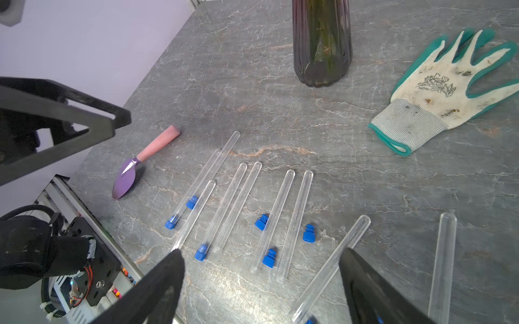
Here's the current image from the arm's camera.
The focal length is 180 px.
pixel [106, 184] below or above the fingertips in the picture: above
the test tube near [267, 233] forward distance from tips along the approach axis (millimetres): 135
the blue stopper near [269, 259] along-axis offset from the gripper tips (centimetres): 10.7
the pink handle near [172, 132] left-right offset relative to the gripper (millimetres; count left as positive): 202
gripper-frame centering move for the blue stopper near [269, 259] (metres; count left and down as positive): (-0.011, 0.146)
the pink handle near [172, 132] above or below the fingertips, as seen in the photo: above
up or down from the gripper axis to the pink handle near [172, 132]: down
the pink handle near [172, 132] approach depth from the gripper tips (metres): 0.323
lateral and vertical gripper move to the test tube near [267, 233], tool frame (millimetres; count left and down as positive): (-9, 130)
